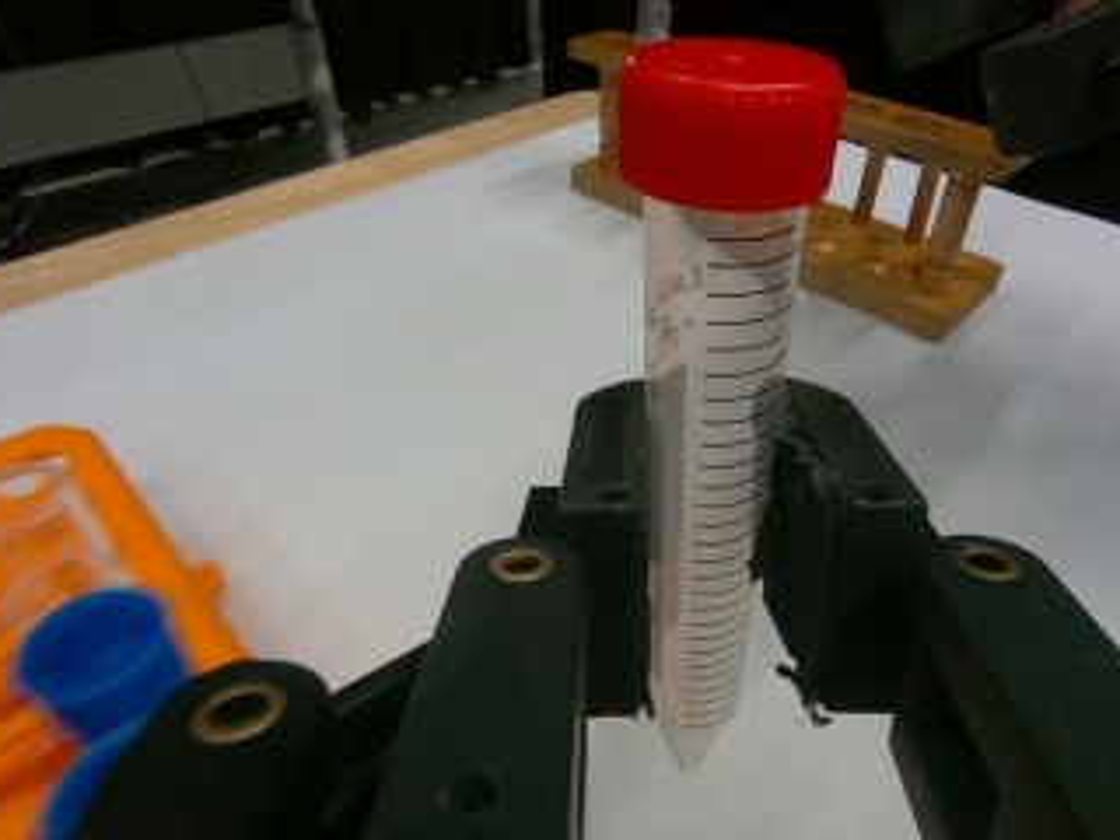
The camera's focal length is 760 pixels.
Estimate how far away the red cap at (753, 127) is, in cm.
6.3
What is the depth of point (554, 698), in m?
0.055
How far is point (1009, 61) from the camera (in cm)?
15.1
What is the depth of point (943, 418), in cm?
31.0
